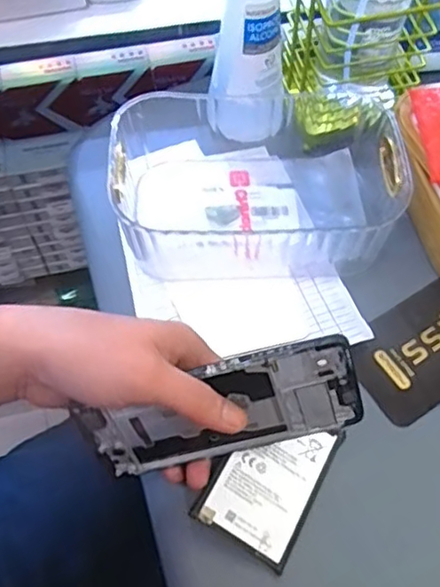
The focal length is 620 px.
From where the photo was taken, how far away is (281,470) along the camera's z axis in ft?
1.299

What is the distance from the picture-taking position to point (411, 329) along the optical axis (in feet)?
1.488

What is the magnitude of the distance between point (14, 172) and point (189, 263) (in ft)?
1.266

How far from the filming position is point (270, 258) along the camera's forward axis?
0.467 m

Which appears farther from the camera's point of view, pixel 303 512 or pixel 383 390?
pixel 383 390

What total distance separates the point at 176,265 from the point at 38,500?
0.725ft

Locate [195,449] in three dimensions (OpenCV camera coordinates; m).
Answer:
(-0.015, 0.095, 0.389)

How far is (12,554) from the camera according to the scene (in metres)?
0.489

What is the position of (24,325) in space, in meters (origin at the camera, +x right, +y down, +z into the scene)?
(-0.103, 0.017, 0.332)

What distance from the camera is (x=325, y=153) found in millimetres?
535

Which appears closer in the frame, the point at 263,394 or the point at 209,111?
the point at 263,394

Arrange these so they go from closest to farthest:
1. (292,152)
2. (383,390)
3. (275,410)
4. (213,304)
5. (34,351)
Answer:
1. (34,351)
2. (275,410)
3. (383,390)
4. (213,304)
5. (292,152)

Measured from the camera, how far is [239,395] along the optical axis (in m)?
0.359

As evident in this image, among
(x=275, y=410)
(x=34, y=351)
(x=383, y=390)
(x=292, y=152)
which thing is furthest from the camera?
(x=292, y=152)

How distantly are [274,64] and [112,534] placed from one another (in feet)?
1.311

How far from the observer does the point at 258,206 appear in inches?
19.88

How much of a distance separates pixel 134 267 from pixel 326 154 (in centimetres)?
19.3

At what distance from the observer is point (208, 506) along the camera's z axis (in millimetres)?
377

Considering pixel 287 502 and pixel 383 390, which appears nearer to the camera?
pixel 287 502

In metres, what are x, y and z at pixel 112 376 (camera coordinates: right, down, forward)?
(-0.055, 0.042, 0.323)

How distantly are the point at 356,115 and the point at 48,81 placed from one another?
0.506m

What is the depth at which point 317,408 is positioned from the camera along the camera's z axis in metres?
0.370

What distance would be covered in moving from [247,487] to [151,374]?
0.367 ft
